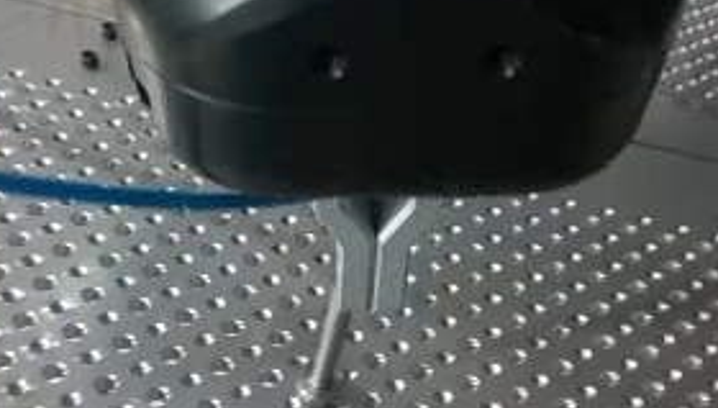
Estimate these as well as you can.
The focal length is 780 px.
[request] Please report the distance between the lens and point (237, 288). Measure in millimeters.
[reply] Around 336 millimeters.
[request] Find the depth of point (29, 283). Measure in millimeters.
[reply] Around 314 millimeters.
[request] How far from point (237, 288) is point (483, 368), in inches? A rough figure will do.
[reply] Around 4 inches.
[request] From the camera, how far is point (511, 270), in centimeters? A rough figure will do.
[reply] Around 37 centimeters.
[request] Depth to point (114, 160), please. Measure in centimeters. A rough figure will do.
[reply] Around 38 centimeters.
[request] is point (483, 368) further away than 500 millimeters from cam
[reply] No.
